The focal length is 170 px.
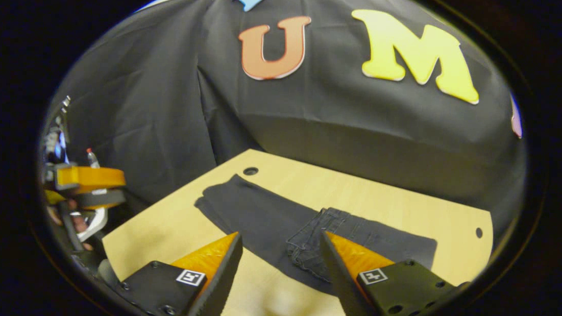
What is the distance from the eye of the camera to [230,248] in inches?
4.10

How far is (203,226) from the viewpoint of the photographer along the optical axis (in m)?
0.34

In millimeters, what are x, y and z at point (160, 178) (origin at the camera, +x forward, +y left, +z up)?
(813, 756, -132)

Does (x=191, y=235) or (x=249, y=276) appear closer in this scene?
(x=249, y=276)

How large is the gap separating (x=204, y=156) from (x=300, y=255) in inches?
27.78

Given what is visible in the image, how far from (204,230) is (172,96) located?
25.28 inches

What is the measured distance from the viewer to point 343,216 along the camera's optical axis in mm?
335

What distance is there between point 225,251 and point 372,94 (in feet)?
1.60

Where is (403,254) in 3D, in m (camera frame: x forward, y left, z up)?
(0.198, -0.248, -0.211)

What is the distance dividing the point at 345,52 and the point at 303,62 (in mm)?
141

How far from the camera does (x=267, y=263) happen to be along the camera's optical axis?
24.8 cm

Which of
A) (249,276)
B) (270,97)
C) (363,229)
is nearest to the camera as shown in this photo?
(249,276)

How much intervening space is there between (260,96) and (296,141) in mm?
239

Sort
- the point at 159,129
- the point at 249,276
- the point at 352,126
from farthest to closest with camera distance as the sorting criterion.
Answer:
the point at 159,129 → the point at 352,126 → the point at 249,276

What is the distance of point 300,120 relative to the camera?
20.76 inches

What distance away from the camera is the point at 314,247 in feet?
0.85

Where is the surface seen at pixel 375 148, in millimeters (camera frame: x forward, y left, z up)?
(436, -285, 38)

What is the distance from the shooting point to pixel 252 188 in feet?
1.58

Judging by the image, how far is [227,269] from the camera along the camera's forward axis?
3.13 inches

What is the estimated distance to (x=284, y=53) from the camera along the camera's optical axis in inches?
17.70

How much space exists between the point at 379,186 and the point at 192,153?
32.02 inches

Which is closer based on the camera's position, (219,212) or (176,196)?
(219,212)
